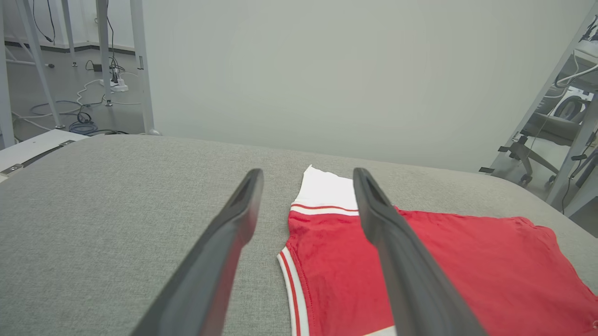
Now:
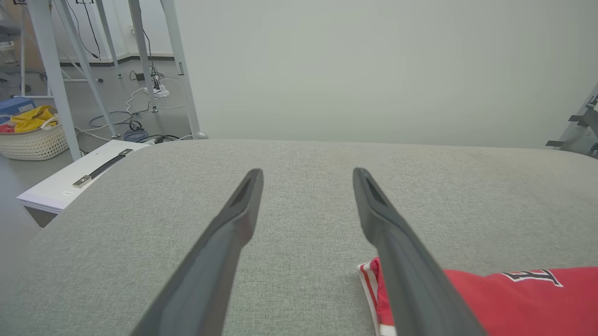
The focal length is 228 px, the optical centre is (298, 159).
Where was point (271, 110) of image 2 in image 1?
[232, 115]
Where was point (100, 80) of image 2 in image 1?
[50, 65]
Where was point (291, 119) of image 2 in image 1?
[251, 126]
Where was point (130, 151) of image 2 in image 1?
[72, 142]
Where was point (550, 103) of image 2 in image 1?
[480, 134]
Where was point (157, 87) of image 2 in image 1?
[115, 80]
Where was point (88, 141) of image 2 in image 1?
[26, 129]
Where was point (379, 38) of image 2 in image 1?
[338, 60]
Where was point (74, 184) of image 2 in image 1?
[3, 172]
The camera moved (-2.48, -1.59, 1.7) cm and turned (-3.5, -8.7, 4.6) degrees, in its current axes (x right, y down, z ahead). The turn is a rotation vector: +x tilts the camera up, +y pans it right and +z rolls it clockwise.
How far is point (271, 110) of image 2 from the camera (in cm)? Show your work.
In image 1: (232, 115)
Lens distortion: small
Without the rotation = (232, 115) rotated by (3.5, 8.7, -4.6) degrees = (264, 106)
Parallax in x = 264 − 271 = -7 px, too small to triangulate
Estimated depth ≈ 68.0 cm
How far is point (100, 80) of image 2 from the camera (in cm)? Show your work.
In image 1: (50, 65)
Lens distortion: too large to triangulate
Estimated depth ≈ 204.9 cm
